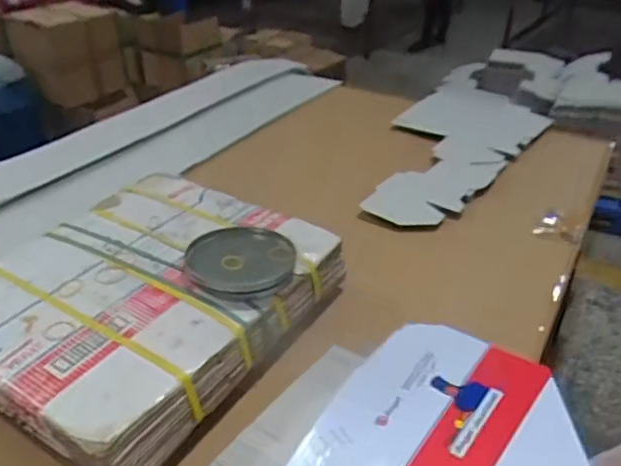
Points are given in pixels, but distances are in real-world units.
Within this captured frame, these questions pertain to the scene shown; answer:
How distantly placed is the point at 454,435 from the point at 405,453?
1.48 inches

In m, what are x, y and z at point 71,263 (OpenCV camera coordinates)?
(-0.378, 0.048, 0.907)

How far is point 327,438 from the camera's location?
41.5 centimetres

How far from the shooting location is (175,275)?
850 mm

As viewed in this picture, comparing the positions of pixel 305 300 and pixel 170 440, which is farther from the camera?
pixel 305 300

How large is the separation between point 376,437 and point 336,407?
0.038m

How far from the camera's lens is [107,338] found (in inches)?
29.40

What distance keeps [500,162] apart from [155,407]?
43.22 inches

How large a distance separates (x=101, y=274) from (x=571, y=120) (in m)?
2.212

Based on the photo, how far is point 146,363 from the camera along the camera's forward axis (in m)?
0.721

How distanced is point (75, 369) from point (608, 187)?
79.46 inches

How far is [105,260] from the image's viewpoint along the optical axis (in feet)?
2.904

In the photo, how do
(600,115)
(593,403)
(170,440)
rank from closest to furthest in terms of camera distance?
(170,440), (593,403), (600,115)

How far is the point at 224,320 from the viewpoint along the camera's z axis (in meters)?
0.787

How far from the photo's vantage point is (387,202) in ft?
4.544

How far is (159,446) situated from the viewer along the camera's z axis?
27.13 inches

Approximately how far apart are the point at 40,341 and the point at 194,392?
216 mm

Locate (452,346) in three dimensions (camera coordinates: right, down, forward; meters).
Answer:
(0.106, 0.085, 0.423)

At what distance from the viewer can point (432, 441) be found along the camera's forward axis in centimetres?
37.7

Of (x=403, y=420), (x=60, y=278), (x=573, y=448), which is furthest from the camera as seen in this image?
(x=60, y=278)

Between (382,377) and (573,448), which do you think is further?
(382,377)

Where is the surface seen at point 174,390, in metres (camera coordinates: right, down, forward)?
(-0.165, 0.191, 0.692)

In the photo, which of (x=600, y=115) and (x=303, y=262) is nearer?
(x=303, y=262)
